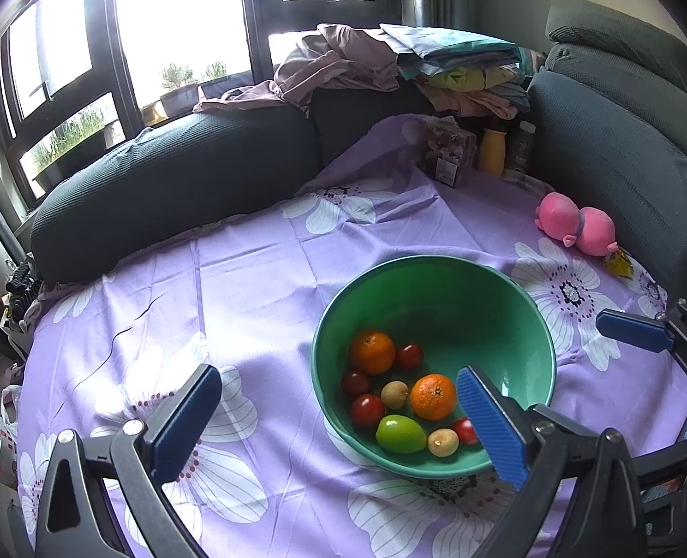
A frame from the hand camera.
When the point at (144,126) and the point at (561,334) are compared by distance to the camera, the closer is the point at (561,334).
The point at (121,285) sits 15.9 inches from the camera.
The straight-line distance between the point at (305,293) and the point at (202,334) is 5.4 inches.
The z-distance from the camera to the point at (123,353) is 11.2 inches.
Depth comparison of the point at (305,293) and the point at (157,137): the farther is the point at (157,137).
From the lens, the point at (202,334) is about 12.0 inches away.
